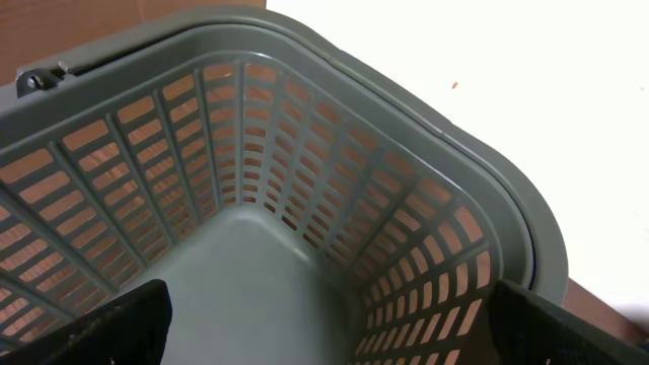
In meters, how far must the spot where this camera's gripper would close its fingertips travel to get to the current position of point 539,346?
0.053

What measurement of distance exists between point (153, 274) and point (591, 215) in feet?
1.888

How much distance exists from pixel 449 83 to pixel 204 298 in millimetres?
429

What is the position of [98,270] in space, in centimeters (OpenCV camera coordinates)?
(-20.0, 7.6, 28.6)

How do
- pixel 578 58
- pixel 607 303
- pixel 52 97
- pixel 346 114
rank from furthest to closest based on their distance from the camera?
pixel 607 303 → pixel 578 58 → pixel 346 114 → pixel 52 97

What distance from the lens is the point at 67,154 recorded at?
19.2cm

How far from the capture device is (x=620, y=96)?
0.367 meters

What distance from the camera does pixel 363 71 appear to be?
205 millimetres

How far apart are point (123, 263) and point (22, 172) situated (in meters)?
0.146

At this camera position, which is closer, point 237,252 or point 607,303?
point 237,252

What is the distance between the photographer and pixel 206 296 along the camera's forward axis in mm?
361

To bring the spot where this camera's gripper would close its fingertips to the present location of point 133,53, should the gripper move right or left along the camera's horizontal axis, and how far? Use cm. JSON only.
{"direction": "left", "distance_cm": 10.8}

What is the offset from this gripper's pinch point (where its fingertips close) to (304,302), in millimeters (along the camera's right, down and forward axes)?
(-24, 103, 283)

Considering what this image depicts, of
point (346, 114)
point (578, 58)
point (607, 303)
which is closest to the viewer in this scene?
point (346, 114)

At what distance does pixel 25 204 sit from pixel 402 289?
0.888 feet

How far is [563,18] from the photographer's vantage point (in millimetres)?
357

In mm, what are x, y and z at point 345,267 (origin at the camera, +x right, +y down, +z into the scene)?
(21, 93, 366)

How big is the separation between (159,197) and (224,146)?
0.074 meters

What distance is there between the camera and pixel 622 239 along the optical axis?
455mm

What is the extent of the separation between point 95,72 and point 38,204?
92 millimetres

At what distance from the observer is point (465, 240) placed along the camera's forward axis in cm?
21.3

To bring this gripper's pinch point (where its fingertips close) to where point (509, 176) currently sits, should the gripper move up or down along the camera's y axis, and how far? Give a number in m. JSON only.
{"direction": "up", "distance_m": 0.037}

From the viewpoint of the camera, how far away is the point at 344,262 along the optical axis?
361 mm

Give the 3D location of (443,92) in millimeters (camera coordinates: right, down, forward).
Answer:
(174, -135, 489)

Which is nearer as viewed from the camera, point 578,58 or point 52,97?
point 52,97

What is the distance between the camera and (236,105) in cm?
27.8

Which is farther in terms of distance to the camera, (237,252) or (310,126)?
(237,252)
